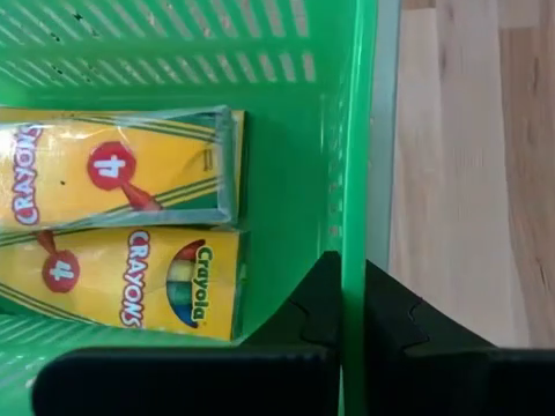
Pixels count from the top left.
Need the closer of the green basket near (x=283, y=69) and point (x=517, y=384) to the camera. Format: JSON
Answer:
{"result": "point (x=517, y=384)"}
Estimate how far the green basket near (x=283, y=69) lies from point (x=127, y=282) in the physical scene. Give it in inches. A rough figure will do. Format: JSON
Answer:
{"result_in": 5}
What is the distance between the camera and point (x=222, y=35)? Give it in inches. A rough figure will do. Format: JSON
Answer:
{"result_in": 7}
